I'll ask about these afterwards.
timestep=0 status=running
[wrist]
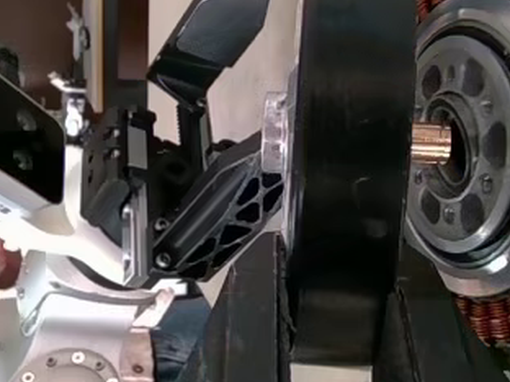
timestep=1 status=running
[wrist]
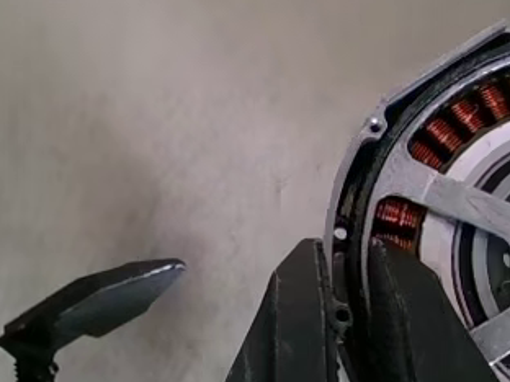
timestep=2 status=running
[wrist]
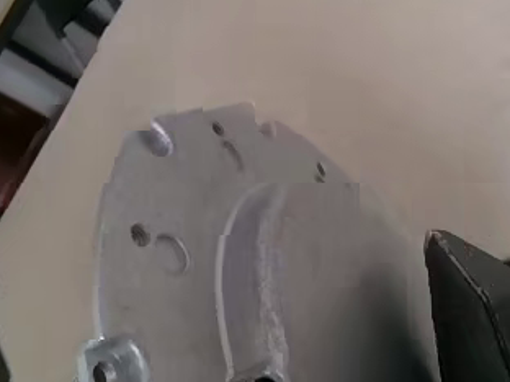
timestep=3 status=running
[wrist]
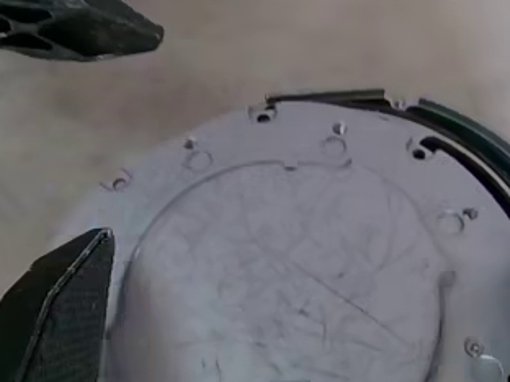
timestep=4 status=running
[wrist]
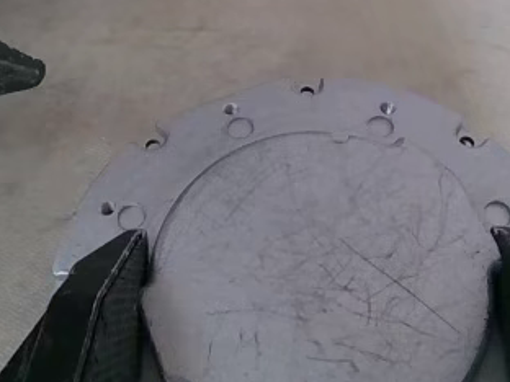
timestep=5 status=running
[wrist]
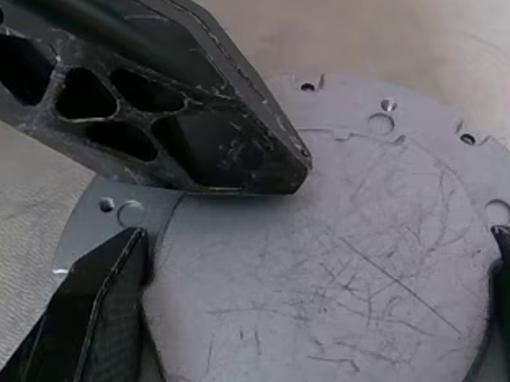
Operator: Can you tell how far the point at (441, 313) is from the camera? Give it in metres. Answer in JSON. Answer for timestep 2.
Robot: {"result_m": 0.085}
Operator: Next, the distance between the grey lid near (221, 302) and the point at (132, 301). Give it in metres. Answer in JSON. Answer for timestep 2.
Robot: {"result_m": 0.011}
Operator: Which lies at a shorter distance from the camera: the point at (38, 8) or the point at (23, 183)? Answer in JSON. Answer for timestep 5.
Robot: {"result": "point at (38, 8)"}
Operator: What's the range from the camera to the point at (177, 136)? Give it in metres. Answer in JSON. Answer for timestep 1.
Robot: {"result_m": 0.256}
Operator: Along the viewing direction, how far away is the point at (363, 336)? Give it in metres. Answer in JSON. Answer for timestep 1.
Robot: {"result_m": 0.095}
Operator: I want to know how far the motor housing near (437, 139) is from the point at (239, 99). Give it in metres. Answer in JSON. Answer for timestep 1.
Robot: {"result_m": 0.142}
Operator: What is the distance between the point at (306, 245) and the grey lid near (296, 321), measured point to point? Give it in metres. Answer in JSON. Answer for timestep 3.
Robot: {"result_m": 0.013}
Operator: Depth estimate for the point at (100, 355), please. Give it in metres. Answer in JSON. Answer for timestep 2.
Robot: {"result_m": 0.064}
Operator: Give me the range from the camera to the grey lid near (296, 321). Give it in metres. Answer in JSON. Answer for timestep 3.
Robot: {"result_m": 0.097}
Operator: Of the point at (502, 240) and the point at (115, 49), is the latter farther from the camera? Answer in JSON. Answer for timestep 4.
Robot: {"result": true}
